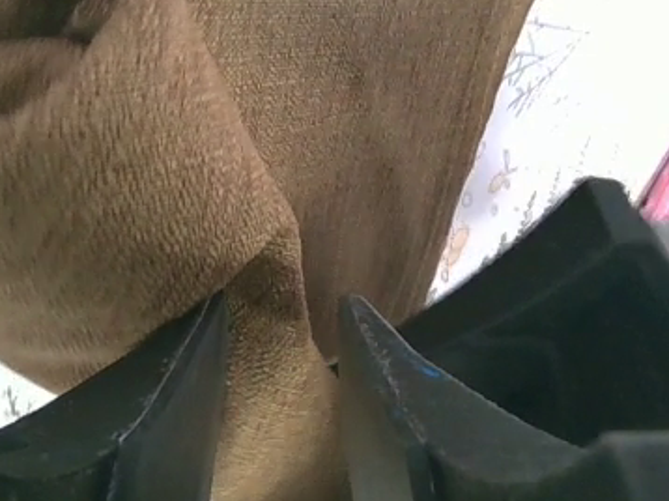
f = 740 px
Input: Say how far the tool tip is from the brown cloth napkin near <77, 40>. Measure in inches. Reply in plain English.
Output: Distance from the claw tips to the brown cloth napkin near <77, 40> is estimated at 2.6 inches.
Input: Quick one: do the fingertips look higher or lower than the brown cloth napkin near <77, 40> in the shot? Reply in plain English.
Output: In the shot, the fingertips appear lower than the brown cloth napkin near <77, 40>.
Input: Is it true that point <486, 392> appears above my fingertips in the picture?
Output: No.
